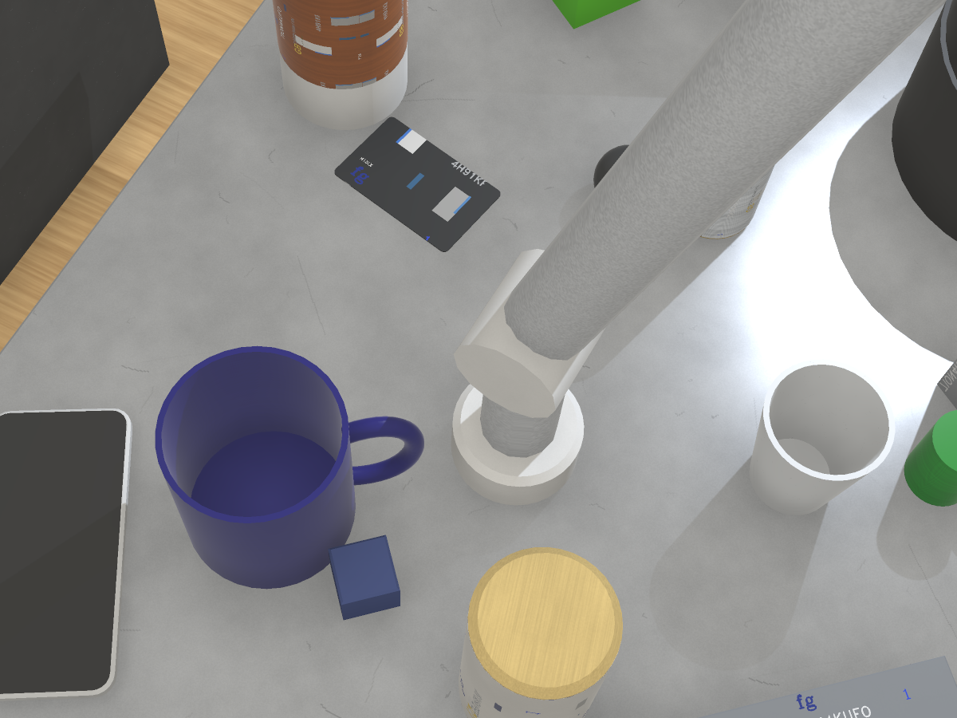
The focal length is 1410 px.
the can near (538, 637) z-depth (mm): 590
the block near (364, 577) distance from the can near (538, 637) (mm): 132
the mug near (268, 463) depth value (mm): 745
